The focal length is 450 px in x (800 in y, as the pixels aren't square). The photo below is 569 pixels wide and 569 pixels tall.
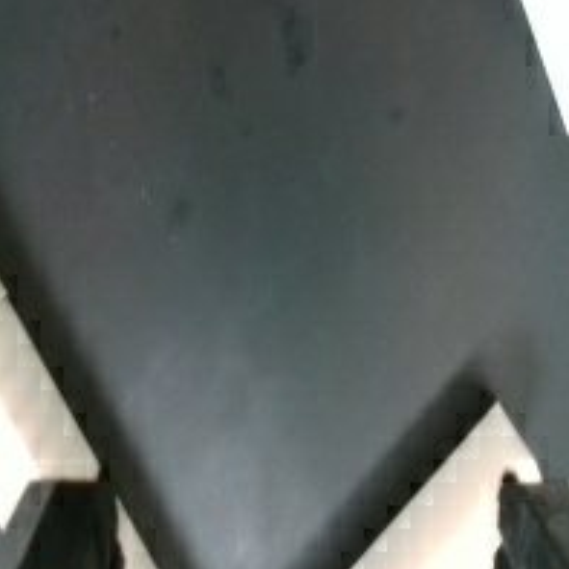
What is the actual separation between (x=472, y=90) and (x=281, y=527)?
13.6 centimetres

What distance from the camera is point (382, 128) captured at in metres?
0.185

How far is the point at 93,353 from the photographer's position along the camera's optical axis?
194 millimetres

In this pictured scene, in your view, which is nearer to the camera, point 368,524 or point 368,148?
point 368,148

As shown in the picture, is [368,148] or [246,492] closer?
[368,148]

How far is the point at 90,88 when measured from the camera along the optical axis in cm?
17.5

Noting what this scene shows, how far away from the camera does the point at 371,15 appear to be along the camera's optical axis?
6.98 inches

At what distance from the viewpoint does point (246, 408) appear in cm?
20.3

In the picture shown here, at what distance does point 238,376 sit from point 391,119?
0.089 m

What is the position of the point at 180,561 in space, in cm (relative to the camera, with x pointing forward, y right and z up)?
(21.5, -4.9, -7.3)

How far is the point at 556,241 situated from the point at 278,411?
0.126 meters

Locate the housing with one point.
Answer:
(12, 385)

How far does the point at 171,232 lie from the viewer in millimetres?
187

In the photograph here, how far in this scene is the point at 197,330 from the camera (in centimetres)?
19.5

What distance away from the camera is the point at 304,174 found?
18.7 centimetres

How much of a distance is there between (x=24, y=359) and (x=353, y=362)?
0.137m

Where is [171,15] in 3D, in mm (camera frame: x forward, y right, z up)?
(173, -43, 58)
